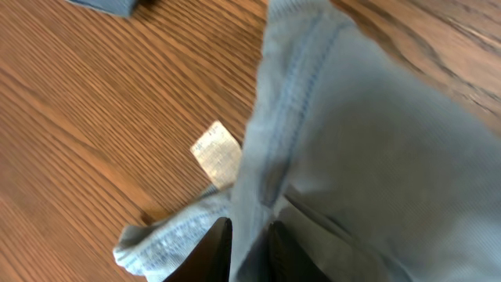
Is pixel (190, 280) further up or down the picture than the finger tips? down
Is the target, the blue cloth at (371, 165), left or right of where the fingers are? right
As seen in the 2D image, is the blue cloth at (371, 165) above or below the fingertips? above
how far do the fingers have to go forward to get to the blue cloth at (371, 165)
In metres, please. 0.023
